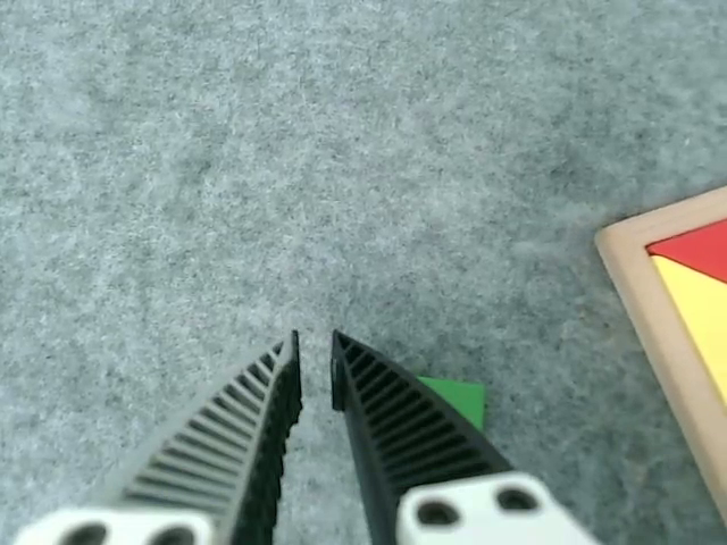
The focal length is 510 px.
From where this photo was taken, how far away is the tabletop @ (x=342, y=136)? 19.0 cm
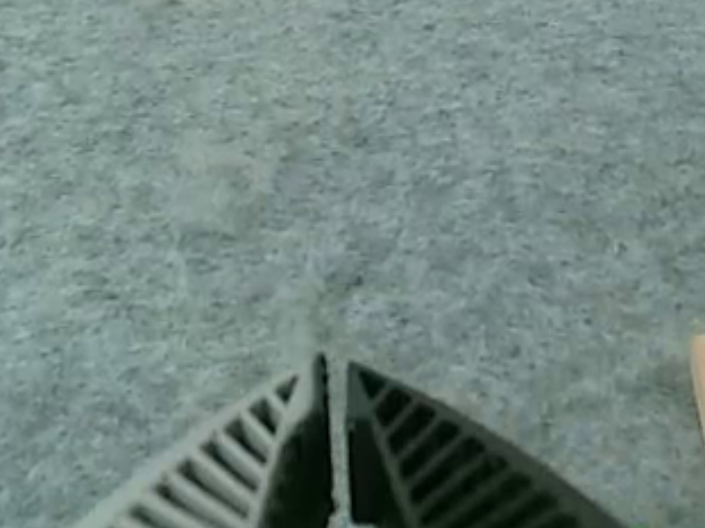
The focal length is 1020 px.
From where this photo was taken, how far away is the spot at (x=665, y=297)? 25.8 cm
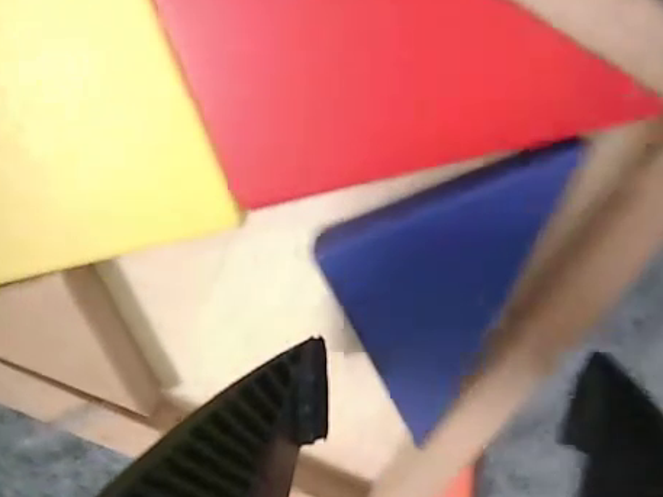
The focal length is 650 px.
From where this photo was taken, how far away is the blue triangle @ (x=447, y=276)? 11.4 cm
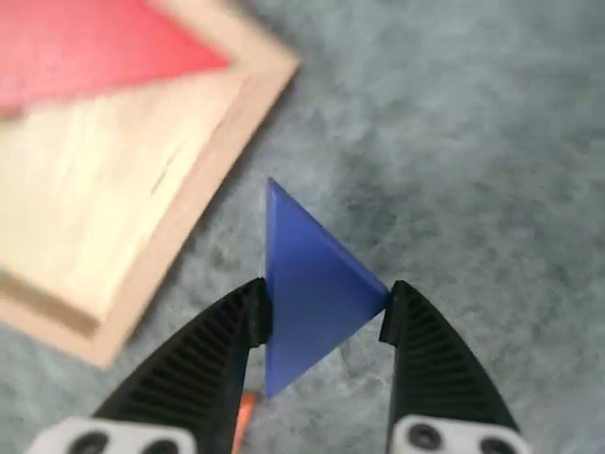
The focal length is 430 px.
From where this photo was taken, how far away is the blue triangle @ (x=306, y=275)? 11.8 cm
